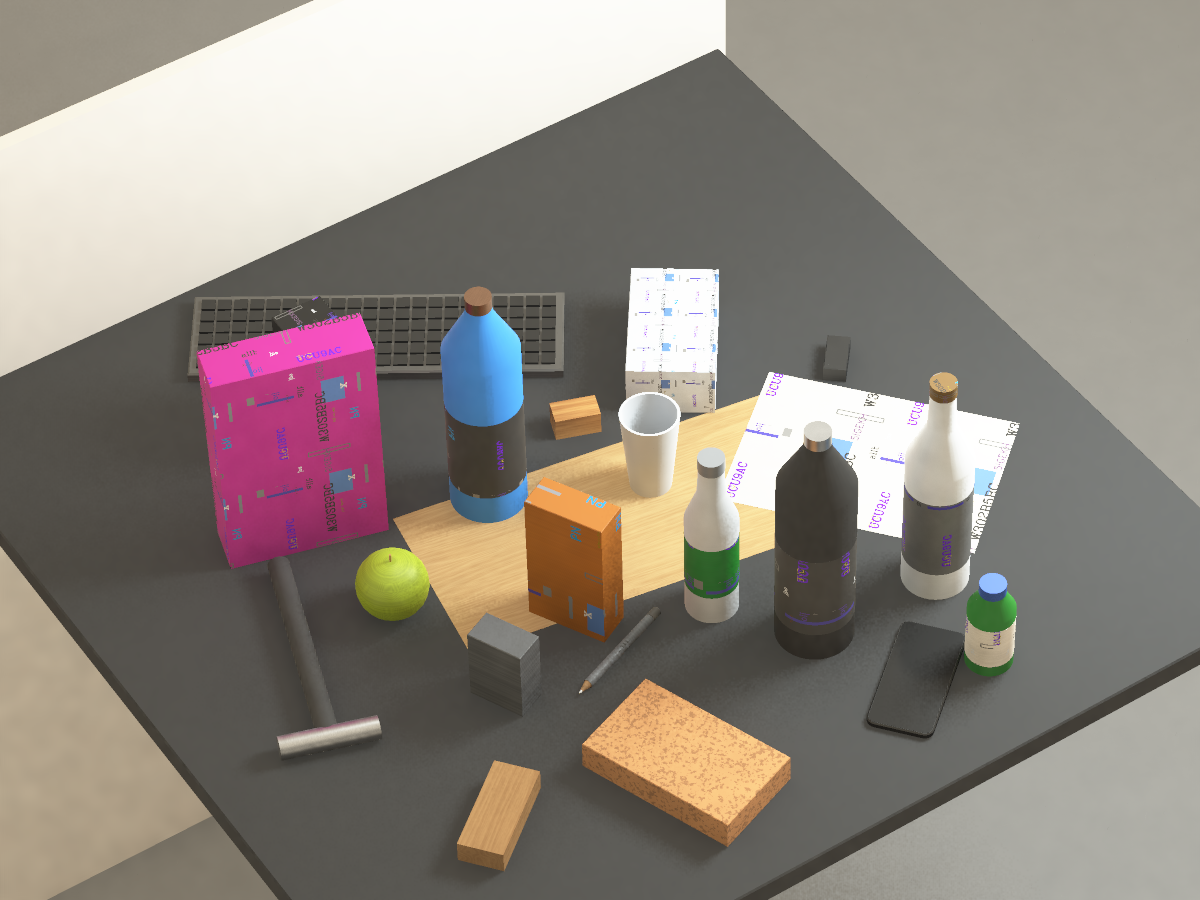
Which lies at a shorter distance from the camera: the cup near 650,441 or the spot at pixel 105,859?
The closer one is the cup near 650,441.
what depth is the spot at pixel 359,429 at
That's 5.00 m.
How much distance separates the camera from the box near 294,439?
I'd say 4.98 m.
